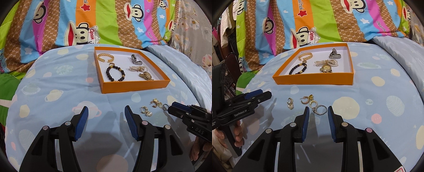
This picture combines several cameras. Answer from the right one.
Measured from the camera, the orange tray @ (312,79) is 176 millimeters away.
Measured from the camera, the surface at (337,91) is 161 millimeters away.
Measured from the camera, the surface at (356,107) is 127 millimeters away.
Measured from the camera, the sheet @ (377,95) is 129 millimeters away.
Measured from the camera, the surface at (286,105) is 166 millimeters away.
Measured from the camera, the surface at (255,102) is 121 millimeters away.
